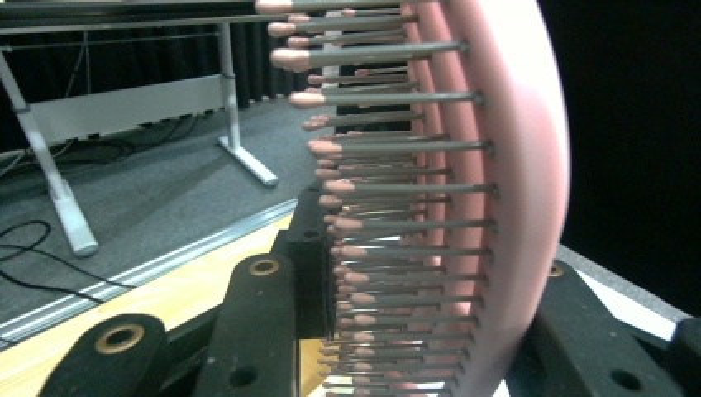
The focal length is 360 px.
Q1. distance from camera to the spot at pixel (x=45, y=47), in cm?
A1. 131.4 centimeters.

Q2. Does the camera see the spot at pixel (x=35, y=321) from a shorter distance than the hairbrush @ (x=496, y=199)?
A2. No.

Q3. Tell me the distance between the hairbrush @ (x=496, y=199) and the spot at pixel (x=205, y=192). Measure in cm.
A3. 164.0 centimeters.

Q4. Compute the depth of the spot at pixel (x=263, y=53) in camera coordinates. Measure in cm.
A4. 214.0 centimeters.

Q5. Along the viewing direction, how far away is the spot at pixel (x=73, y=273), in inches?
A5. 45.3 inches.

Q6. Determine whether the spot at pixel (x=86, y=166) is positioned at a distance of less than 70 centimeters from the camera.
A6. No.

